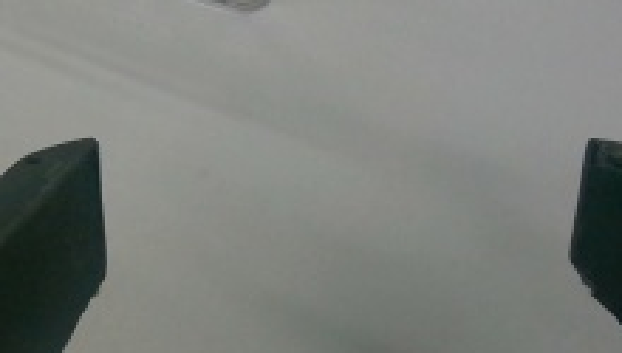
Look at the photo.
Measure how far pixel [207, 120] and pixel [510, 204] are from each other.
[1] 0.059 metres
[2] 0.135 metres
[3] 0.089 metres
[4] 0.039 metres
3
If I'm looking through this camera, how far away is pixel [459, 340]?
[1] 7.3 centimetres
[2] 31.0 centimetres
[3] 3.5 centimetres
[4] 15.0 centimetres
4
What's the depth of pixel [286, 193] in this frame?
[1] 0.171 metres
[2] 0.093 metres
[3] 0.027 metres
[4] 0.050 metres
1
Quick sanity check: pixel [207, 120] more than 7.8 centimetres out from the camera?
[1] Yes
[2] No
1
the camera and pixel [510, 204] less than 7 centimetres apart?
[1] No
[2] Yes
1
